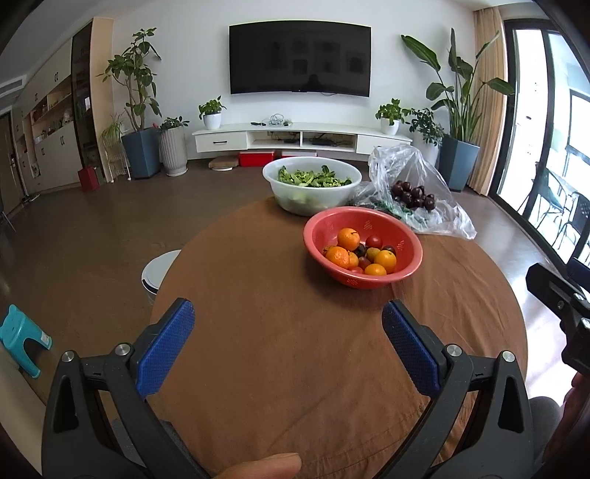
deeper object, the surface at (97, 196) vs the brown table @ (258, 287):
The surface at (97, 196)
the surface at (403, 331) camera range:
0.3 feet
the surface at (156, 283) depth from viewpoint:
1.8 feet
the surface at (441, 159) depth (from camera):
6.0 feet
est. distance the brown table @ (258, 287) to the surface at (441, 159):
7.7 feet
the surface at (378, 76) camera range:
5.5 feet
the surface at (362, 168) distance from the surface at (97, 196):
9.4 feet
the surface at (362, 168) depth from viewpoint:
6.5 feet
